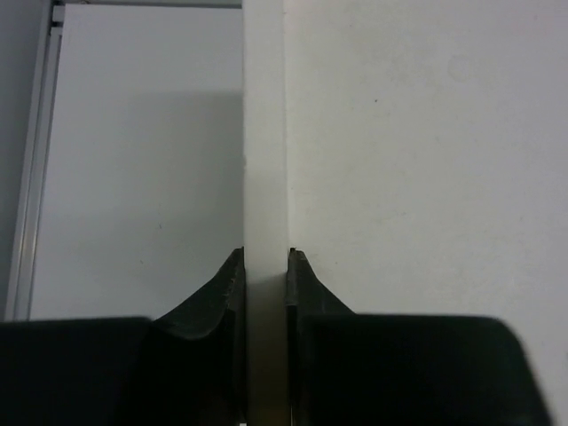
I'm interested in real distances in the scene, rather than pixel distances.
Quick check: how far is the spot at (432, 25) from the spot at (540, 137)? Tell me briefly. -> About 7.2 centimeters, straight-line.
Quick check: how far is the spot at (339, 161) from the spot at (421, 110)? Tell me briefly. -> About 4.5 centimeters, straight-line.
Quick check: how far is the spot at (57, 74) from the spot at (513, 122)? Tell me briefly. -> About 49.4 centimeters, straight-line.
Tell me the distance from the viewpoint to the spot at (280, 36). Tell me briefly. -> Estimated at 13.3 centimeters.
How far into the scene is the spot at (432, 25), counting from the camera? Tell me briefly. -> It's roughly 16.3 centimeters from the lens.
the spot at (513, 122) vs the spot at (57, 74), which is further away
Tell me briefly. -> It would be the spot at (57, 74).
